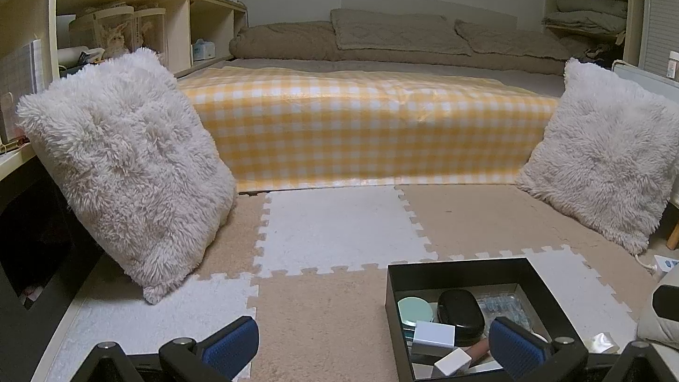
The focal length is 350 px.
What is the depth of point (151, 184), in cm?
41.8
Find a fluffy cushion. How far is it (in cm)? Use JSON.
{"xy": [607, 161], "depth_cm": 60.0}
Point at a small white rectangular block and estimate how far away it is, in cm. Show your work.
Pixel: (433, 339)
Edge pixels: (413, 336), (454, 341)
Size in the image = √((454 − 413)² + (341 − 336)²) = 41 px
Real size ≈ 4.6 cm
Depth = focal length × real size / size in the image = 350 × 4.6 / 41 = 39.3 cm
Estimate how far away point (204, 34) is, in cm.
136.1
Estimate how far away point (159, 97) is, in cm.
46.2
